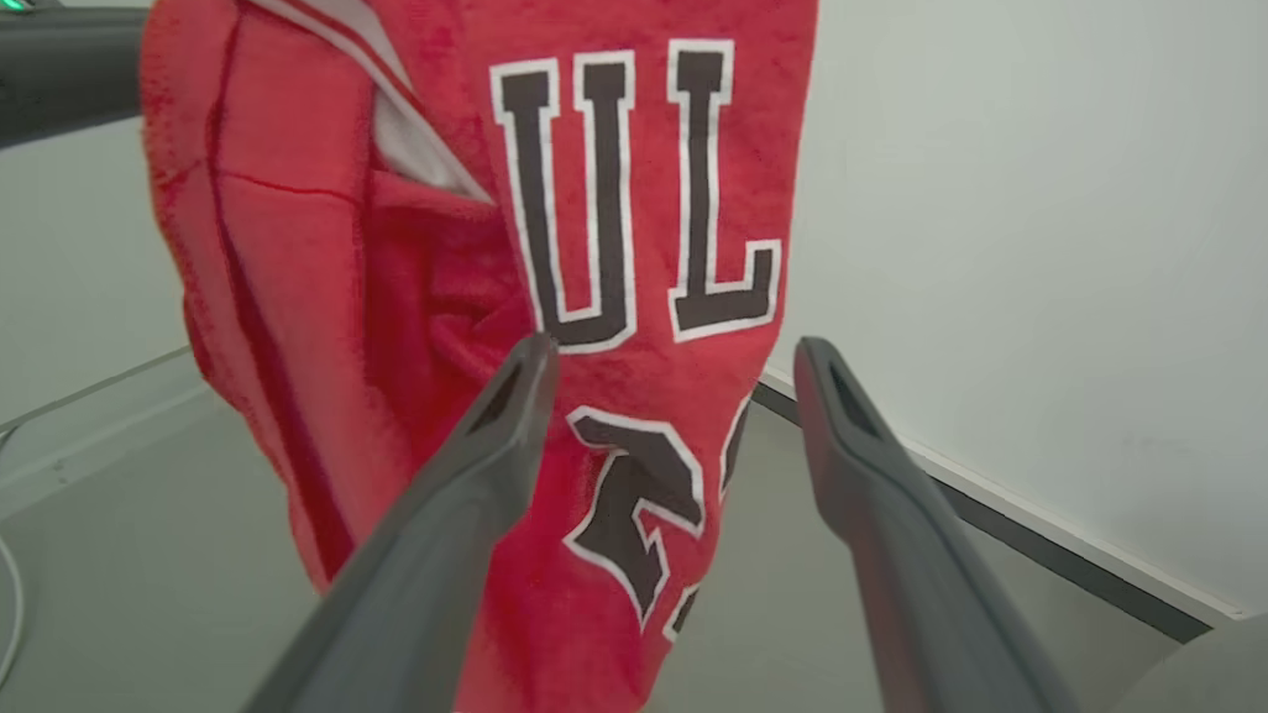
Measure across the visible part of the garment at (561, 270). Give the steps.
Real span ≈ 12.0 cm
Endpoints: (160, 223), (781, 297)
Span in the image = √((781 - 160)² + (297 - 223)²) = 625 px
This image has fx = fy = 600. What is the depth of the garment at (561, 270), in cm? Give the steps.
Distance from the camera = focal length × real span / span in the image = 600 × 12.0 / 625 = 11.5 cm
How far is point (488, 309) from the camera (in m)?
0.13
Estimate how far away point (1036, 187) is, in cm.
52.4
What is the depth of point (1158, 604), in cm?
61.0
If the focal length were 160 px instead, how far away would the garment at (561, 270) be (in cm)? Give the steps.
Distance from the camera = focal length × real span / span in the image = 160 × 12.0 / 625 = 3.1 cm
